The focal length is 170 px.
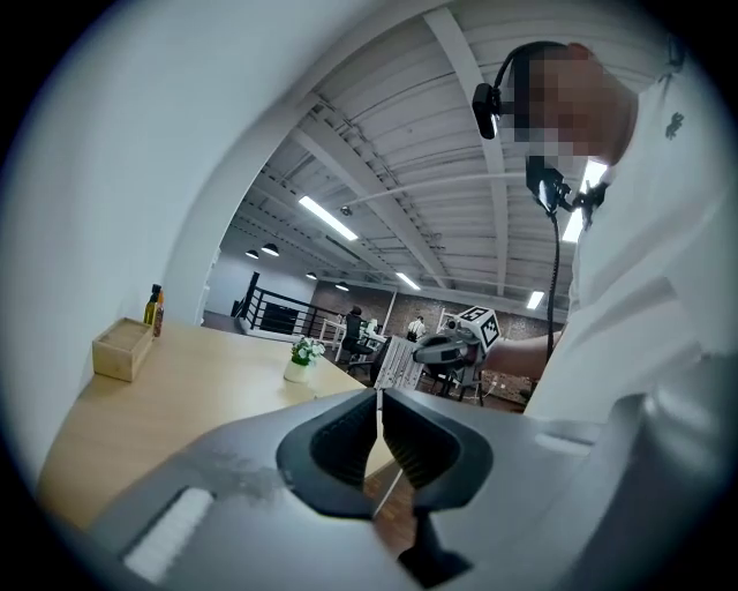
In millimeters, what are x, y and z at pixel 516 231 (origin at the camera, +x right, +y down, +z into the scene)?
(2228, -1059, 2186)

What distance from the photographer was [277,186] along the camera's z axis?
288.9 centimetres

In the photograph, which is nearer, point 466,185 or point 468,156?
point 468,156

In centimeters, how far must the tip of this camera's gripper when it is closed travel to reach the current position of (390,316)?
480.2

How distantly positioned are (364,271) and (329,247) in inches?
47.80

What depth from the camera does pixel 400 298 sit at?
16.256 feet

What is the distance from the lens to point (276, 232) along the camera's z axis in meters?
4.508

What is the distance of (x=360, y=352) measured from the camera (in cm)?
315.7

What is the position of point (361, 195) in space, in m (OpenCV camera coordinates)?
(-0.164, -1.407, 2.169)

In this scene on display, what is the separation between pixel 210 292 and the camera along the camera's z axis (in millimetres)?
3681

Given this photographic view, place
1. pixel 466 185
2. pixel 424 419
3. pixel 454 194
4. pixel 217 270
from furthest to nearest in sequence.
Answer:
pixel 217 270, pixel 454 194, pixel 466 185, pixel 424 419

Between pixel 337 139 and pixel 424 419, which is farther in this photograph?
pixel 337 139

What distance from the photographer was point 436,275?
420.5 centimetres

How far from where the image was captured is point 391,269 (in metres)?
5.036

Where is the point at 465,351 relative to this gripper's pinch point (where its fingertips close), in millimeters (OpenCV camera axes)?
(173, 50, 204)

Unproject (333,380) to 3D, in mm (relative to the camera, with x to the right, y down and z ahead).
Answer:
(-194, 399, 798)

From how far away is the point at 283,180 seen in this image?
2727 millimetres

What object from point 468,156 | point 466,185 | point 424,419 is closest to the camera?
point 424,419

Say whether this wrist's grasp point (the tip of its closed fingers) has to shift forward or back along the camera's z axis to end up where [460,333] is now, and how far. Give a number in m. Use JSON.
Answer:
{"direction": "forward", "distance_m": 0.229}

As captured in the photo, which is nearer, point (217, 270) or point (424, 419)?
point (424, 419)

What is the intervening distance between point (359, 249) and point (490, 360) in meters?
4.449

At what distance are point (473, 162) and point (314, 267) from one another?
14.999 feet

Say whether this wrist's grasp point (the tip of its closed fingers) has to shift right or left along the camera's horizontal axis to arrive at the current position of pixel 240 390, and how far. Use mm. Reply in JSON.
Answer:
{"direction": "left", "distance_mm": 420}

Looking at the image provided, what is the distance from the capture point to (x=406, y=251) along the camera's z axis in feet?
13.457

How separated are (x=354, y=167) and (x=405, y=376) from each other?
235.3 centimetres

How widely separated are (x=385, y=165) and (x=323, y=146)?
0.869 m

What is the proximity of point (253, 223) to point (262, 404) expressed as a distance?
18.282 ft
